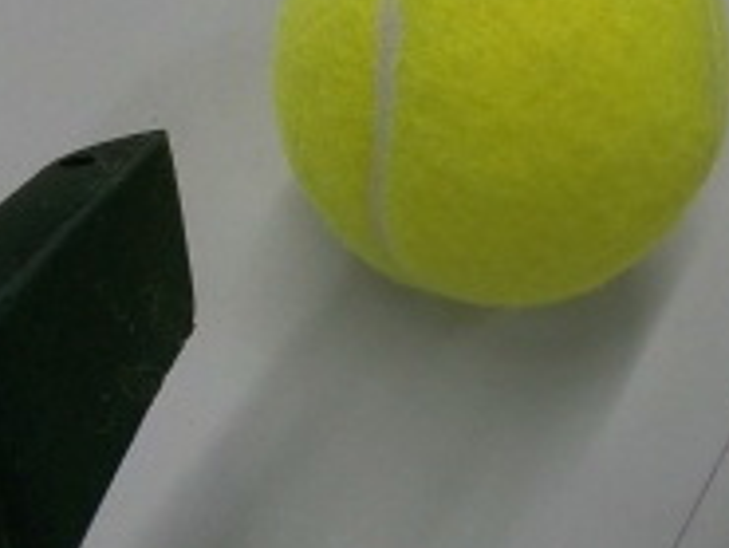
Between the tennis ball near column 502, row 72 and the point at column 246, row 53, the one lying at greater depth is the point at column 246, row 53.
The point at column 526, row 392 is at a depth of 142 mm.
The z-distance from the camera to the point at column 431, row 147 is 102 mm.
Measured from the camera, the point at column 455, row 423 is 139 mm away.
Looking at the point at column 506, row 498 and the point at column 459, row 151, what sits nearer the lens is the point at column 459, row 151.
